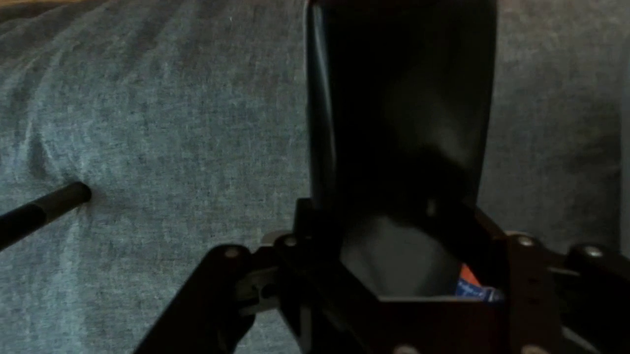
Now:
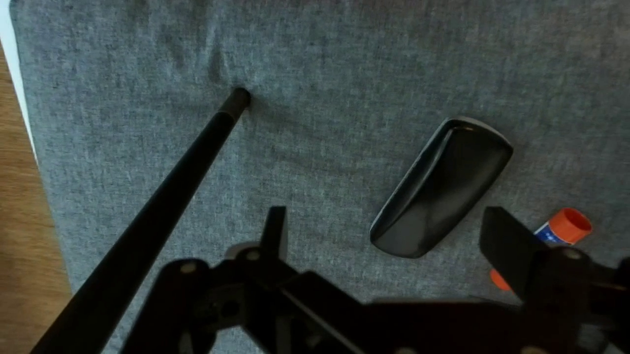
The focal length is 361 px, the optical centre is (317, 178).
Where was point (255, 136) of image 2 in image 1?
[90, 234]
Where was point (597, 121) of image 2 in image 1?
hidden
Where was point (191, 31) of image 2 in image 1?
[9, 126]
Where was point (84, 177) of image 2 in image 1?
out of view
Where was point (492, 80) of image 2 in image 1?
hidden
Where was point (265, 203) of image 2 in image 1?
[108, 320]
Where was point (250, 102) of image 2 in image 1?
[90, 197]
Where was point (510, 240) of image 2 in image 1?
on the gripper
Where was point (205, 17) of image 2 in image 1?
[23, 110]
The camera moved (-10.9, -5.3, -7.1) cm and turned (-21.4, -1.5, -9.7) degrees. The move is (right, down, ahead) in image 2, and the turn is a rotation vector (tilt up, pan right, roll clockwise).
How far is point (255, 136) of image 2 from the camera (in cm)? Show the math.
Same point in image 1: (90, 234)
Lens distortion: small
Without the rotation = (90, 234) rotated by (21.4, 1.5, 9.7) degrees = (101, 59)
Disparity in x = 101 − 255 = -154 px
Pixels from centre = 101 − 317 = -216 px
Depth = (focal length × move right − pixels from centre × move ahead) / disparity = (361 × (-10.9) − (-216) × (-7.1)) / (-154) = (-3934.9 − 1533.6) / (-154) = -5468.5 / (-154) = 35.5 cm
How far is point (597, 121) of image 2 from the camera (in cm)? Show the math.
Same point in image 1: hidden, so can't triangulate
Estimated depth ≈ 29.0 cm
